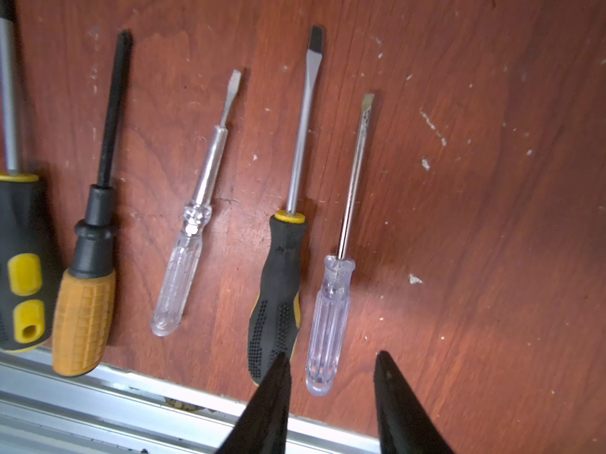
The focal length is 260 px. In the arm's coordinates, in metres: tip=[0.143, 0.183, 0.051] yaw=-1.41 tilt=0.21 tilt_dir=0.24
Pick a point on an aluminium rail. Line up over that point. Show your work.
Aluminium rail: pixel (101, 388)
Where the gripper would land: (340, 309)
Offset right in the picture ≈ -0.153 m
Offset up in the picture ≈ -0.063 m
Picture right, in the arm's axes = (cos(yaw), sin(yaw)) = (cos(-1.41), sin(-1.41)) = (0.160, -0.987)
Picture up, in the arm's axes = (-sin(yaw), cos(yaw)) = (0.987, 0.160)
Move = offset right × picture right + offset up × picture up = -0.153 × (0.160, -0.987) + (-0.063) × (0.987, 0.160) = (-0.087, 0.141) m
Goal = tip + move = (0.143, 0.183) + (-0.087, 0.141) = (0.056, 0.324) m
Distance to move = √((-0.087)² + 0.141²) = 0.166 m
Lined up before moving (within 0.02 m)? 0.166 ≥ 0.02, so no
